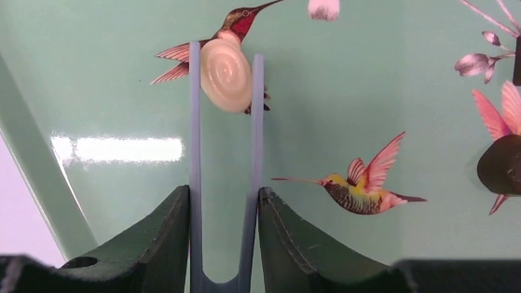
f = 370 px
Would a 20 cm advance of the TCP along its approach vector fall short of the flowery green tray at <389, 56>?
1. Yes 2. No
2
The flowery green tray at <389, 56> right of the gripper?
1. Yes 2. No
1
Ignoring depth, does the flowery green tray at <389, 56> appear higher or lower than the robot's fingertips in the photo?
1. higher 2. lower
1
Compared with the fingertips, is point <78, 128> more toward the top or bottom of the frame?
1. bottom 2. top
2
